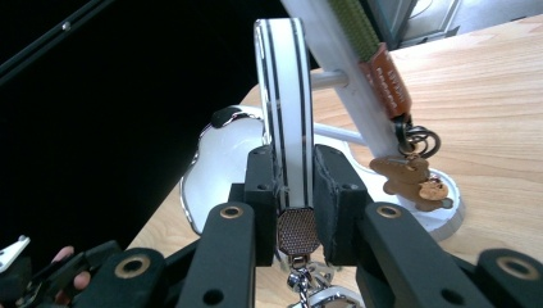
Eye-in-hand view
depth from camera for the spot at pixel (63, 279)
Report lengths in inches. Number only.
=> 13.3
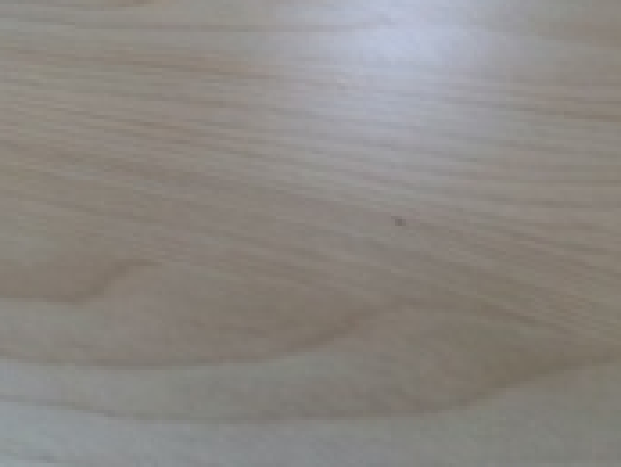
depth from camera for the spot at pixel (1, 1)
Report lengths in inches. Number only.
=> 8.4
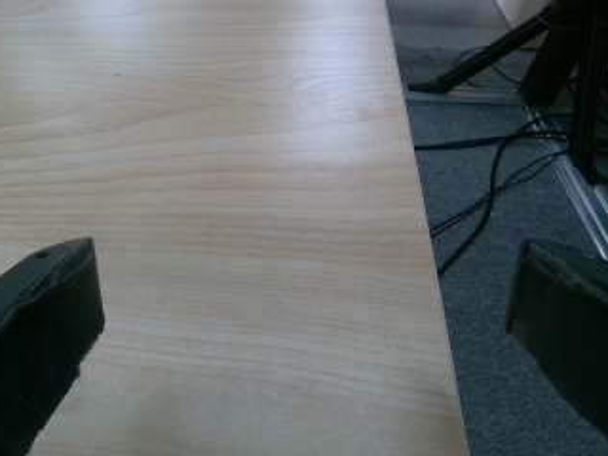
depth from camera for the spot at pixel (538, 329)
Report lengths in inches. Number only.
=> 3.2
